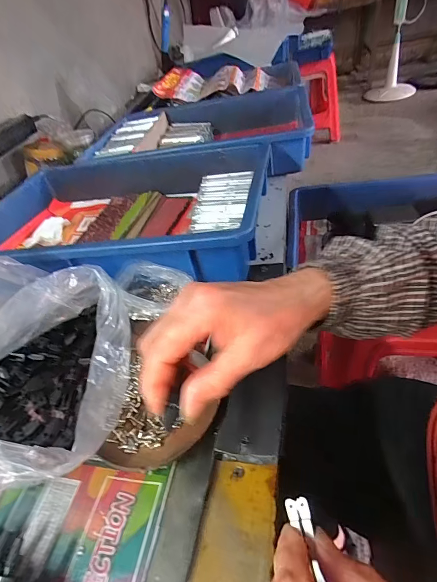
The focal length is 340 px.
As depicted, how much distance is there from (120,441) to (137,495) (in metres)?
0.042

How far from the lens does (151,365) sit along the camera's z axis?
19.7 centimetres

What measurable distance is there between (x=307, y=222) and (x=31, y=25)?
903 mm

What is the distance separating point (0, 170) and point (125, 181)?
24.6 cm

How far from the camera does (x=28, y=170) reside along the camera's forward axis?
68.4 cm

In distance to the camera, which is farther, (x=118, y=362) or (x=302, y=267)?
(x=118, y=362)

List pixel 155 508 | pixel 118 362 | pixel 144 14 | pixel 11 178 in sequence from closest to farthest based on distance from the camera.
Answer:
pixel 155 508
pixel 118 362
pixel 11 178
pixel 144 14

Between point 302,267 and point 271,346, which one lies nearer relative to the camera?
point 271,346

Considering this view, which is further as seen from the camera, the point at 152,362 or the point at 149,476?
the point at 149,476

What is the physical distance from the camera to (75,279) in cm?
36.9

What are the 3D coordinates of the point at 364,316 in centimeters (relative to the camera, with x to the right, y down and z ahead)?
(11.2, 2.0, 26.2)

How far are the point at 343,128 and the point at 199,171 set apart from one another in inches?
87.91

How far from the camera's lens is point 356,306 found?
255mm

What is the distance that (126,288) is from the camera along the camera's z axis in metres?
0.385

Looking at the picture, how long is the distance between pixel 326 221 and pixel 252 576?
24.65 inches

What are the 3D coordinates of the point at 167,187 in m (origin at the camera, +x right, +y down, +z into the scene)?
(-0.092, -0.186, 0.613)

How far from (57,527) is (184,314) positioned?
0.191 metres

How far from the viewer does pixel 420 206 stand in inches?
26.18

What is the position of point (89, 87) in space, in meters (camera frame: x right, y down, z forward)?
(-0.372, -0.584, 0.977)

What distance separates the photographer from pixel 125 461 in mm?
256

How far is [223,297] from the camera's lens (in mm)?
202

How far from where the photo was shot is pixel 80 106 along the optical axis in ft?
3.150

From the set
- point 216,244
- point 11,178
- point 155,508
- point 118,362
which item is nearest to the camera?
point 155,508
